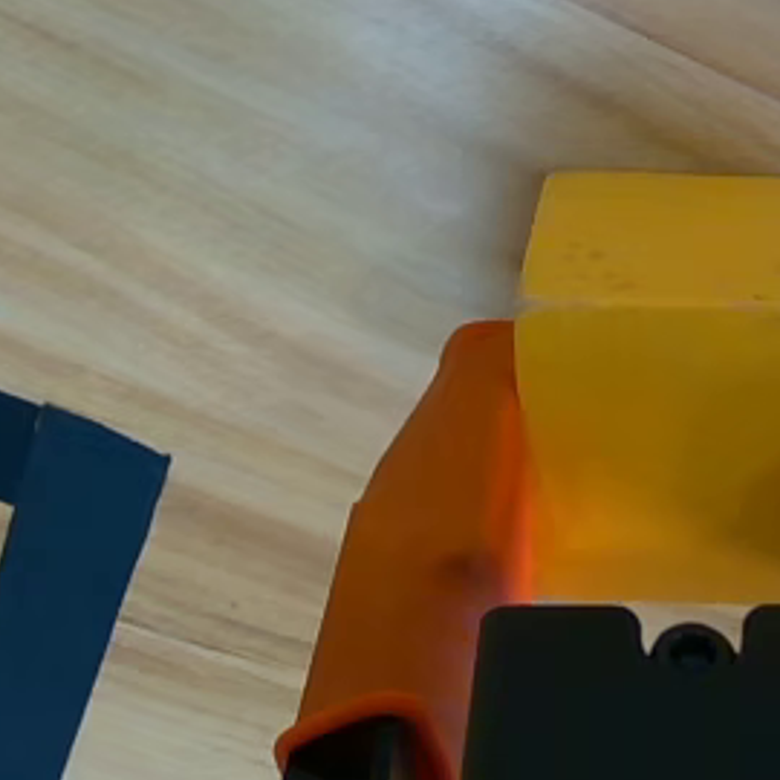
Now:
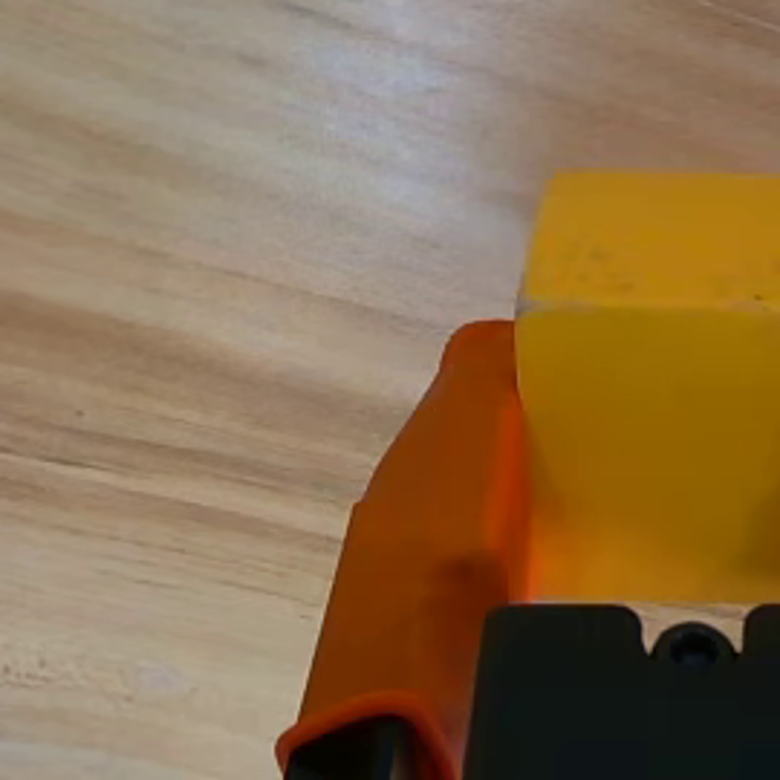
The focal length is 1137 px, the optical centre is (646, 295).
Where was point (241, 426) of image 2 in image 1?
hidden
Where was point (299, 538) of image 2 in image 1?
hidden
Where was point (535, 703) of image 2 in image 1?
on the gripper
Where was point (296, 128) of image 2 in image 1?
hidden
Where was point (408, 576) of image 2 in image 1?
on the gripper
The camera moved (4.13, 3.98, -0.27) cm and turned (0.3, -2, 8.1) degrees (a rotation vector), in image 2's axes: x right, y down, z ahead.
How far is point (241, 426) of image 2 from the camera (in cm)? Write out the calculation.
In image 1: hidden, so can't triangulate
Depth ~ 18.8 cm
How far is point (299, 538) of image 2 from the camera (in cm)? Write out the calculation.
In image 1: hidden, so can't triangulate
Depth ~ 19.8 cm
